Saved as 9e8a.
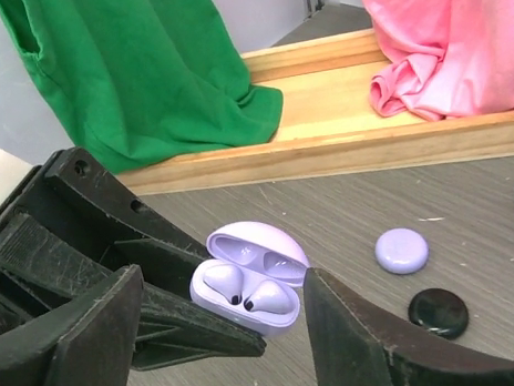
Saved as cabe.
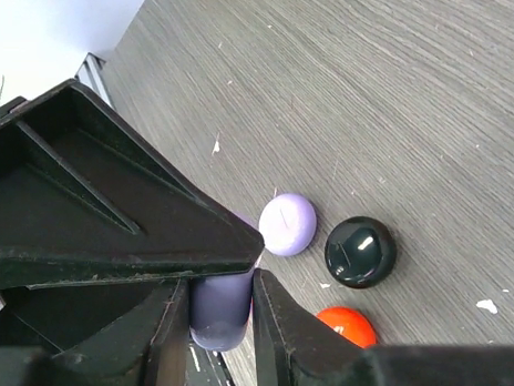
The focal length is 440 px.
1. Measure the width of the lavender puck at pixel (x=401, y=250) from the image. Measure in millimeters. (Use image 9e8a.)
About 50mm.
